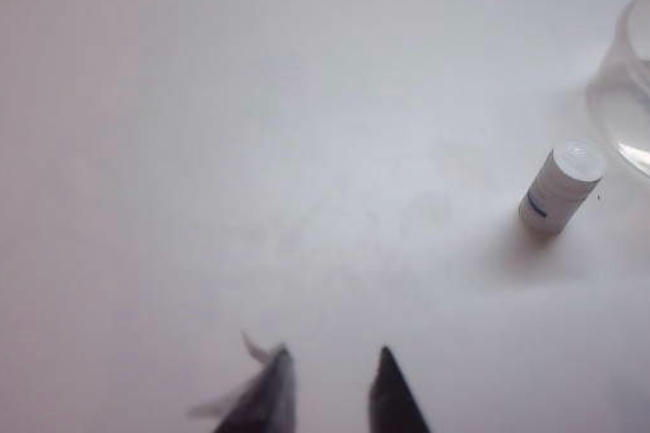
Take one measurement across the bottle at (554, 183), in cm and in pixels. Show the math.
Actual size ~ 3.2 cm
Edges: (538, 171), (581, 204)
Size in the image = sqrt((581 - 538)**2 + (204 - 171)**2) = 54 px
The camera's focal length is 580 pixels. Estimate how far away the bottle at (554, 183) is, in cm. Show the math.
Depth = focal length * actual size / size in the image = 580 * 3.2 / 54 = 34.4 cm
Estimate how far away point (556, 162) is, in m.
0.333
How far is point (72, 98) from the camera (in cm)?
39.6
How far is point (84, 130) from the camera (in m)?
0.381
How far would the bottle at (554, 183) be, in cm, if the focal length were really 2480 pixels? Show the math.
Depth = focal length * actual size / size in the image = 2480 * 3.2 / 54 = 147.0 cm
